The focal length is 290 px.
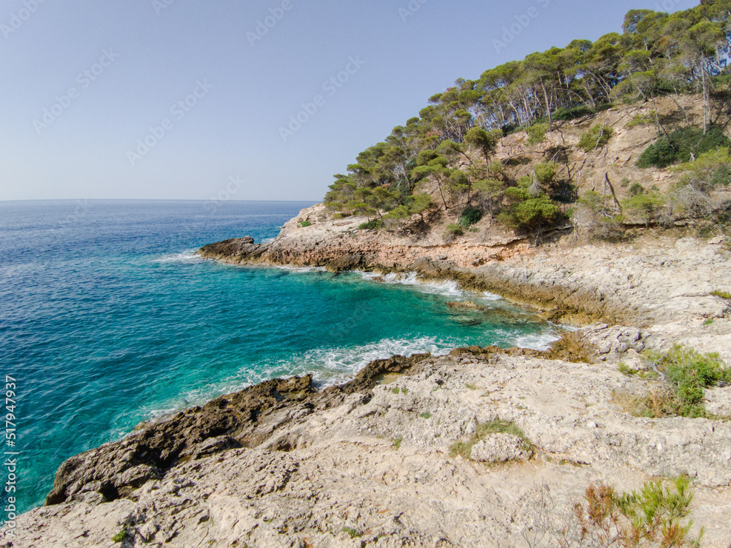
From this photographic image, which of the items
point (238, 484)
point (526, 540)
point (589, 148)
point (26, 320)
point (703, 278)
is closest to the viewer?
point (526, 540)

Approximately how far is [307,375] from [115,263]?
34887 mm

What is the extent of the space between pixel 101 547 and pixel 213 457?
3.58 meters

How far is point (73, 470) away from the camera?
29.5ft

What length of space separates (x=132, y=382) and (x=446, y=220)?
3048cm

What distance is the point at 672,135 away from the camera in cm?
2667

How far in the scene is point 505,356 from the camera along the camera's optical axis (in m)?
14.5

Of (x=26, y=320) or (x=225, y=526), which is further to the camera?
(x=26, y=320)

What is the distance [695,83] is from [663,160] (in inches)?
458

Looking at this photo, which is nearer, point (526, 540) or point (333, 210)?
point (526, 540)

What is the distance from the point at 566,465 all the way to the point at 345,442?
619 cm

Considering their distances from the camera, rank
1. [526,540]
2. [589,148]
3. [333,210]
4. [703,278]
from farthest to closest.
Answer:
1. [333,210]
2. [589,148]
3. [703,278]
4. [526,540]

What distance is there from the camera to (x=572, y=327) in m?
18.0

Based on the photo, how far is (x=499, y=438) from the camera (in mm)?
8440

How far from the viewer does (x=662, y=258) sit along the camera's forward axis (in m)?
19.5

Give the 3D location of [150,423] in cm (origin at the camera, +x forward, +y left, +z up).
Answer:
(1172, 864, -602)

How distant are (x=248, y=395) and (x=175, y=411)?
9.86ft

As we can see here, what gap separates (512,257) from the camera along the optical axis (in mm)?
25975

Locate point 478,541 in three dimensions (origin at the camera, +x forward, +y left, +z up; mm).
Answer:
(5652, -2169, -5160)

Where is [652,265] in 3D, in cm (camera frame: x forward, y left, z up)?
(1933, -1890, 57)

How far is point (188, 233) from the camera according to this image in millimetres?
59849

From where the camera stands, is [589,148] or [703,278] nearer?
[703,278]

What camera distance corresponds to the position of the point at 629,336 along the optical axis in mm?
14469
